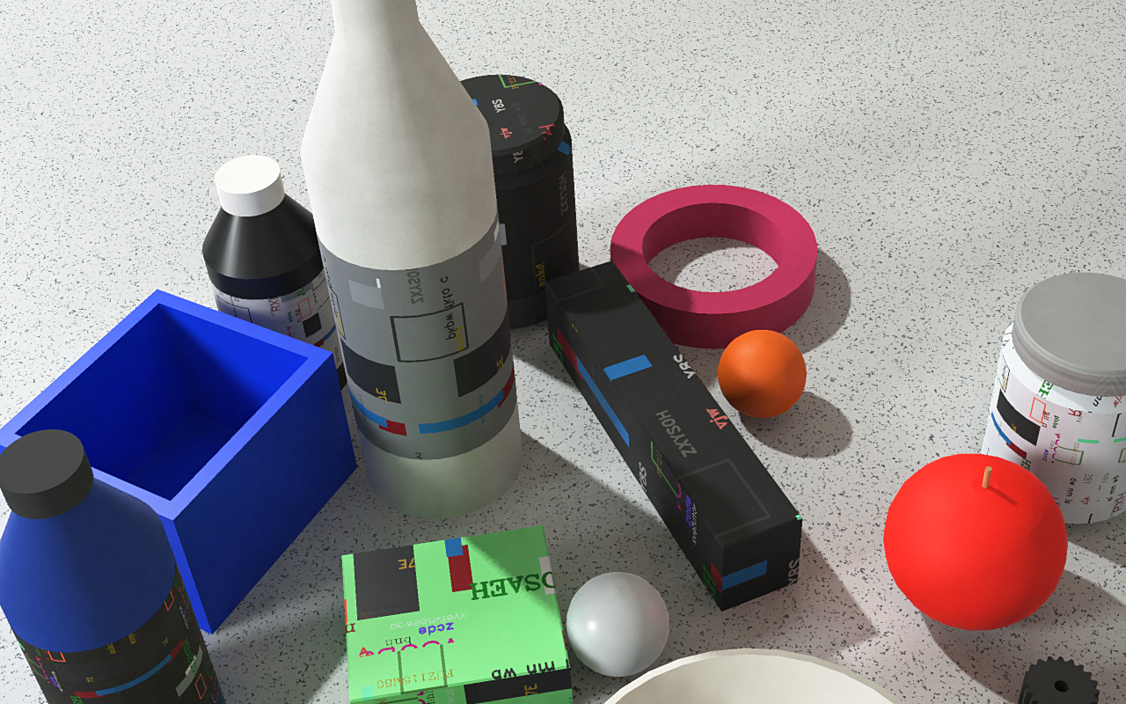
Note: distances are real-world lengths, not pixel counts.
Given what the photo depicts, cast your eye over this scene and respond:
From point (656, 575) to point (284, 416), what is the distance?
179 millimetres

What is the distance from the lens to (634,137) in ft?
3.023

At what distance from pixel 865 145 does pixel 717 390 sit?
230 mm

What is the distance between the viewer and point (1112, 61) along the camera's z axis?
955 millimetres

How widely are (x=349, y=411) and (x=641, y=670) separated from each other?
8.73 inches

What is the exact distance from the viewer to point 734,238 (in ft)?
2.763

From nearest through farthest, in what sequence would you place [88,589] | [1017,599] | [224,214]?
[88,589] < [1017,599] < [224,214]

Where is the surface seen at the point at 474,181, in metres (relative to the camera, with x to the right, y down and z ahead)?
(-0.035, -0.067, 0.593)

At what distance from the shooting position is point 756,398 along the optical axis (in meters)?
0.714

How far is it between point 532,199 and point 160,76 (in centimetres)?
38.3

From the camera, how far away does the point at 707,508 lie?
0.640 meters

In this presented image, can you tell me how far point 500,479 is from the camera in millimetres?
704

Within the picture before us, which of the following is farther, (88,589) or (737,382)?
(737,382)

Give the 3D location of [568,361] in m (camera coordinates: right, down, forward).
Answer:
(0.003, 0.005, 0.760)

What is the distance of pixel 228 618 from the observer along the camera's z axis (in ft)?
2.184

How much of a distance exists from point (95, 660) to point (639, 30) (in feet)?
2.022

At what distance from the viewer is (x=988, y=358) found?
76.1 centimetres

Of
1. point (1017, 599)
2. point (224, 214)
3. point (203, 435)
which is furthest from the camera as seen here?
point (203, 435)

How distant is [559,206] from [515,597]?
0.217 metres

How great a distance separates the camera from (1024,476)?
0.617 meters

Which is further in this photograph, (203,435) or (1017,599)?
(203,435)

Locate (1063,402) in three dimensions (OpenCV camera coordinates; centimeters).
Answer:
(20.9, 2.1, 62.9)

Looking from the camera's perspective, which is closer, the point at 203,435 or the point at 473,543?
the point at 473,543
